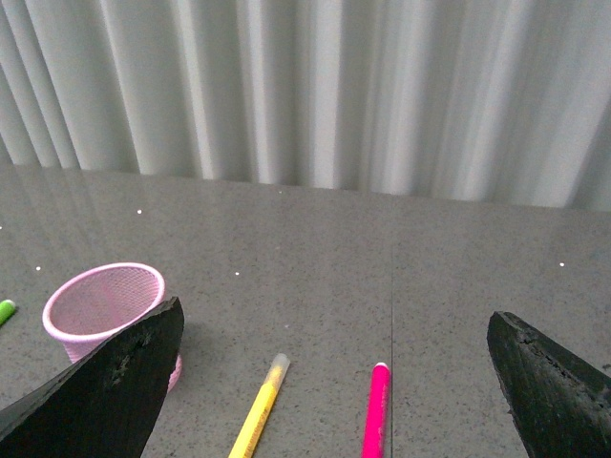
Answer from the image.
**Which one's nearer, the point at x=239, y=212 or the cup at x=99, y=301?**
It's the cup at x=99, y=301.

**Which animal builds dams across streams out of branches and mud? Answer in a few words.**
The beaver

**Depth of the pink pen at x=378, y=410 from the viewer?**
Close to 31.2 cm.

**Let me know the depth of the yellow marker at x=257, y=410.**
That's 30.9 cm.

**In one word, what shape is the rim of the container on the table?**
Round

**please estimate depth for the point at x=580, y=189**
The camera is 63.0 cm from the point at x=580, y=189.

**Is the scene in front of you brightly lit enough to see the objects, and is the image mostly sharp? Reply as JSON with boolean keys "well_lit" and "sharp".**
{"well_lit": true, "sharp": true}

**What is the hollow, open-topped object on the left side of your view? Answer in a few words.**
A pink cup

